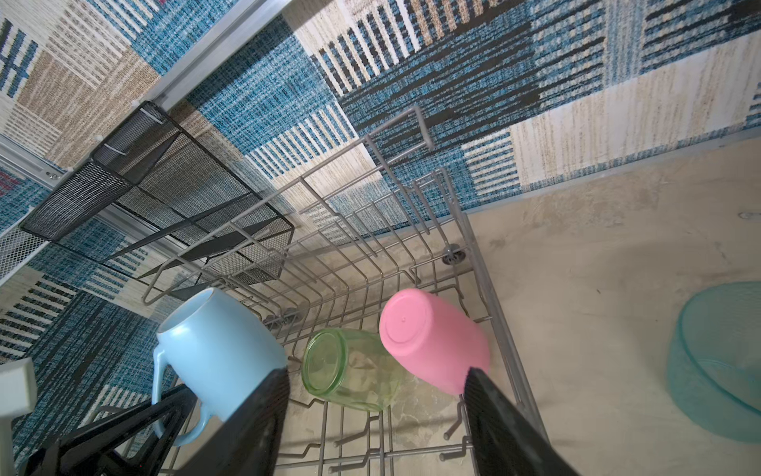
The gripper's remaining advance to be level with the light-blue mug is 11.3 cm.
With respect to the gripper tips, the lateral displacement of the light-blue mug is 14.1 cm to the left.
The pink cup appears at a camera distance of 22.1 cm.
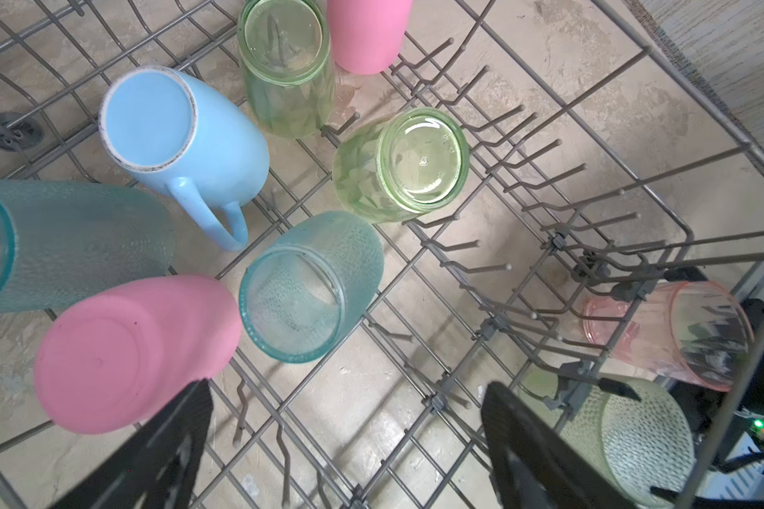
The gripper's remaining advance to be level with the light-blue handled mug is 11.8 cm.
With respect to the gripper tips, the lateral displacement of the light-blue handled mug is 9.1 cm to the left.
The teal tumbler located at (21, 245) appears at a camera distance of 14.4 cm.
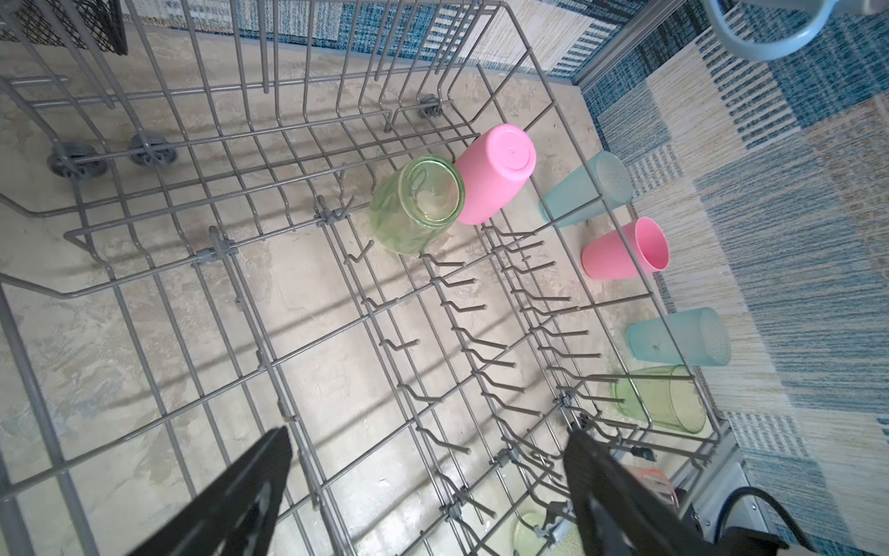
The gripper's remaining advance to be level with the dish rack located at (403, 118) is 43.1 cm.
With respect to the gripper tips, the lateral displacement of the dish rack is 2.8 cm to the left.
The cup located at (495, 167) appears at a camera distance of 30.1 cm.
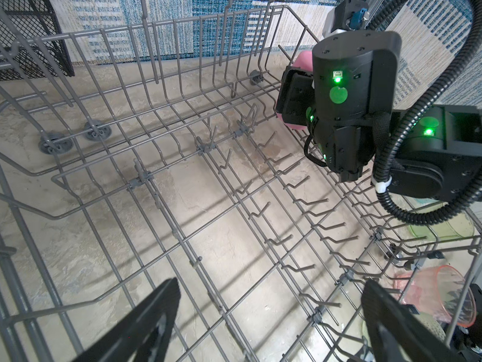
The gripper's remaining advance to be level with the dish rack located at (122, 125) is 29.4 cm.
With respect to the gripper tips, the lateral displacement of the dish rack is 25.3 cm to the left.
